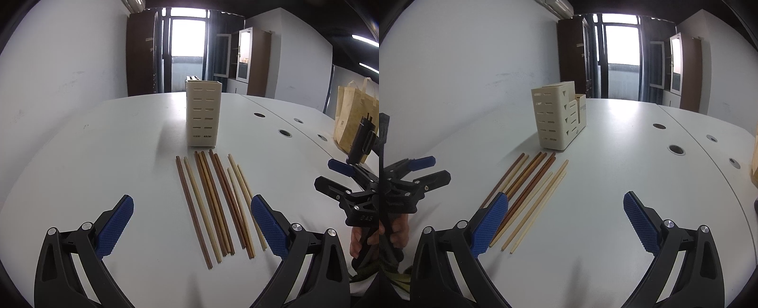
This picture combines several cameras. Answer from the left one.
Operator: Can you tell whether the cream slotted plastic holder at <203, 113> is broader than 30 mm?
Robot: yes
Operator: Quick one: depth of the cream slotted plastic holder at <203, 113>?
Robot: Estimated at 31.3 cm.
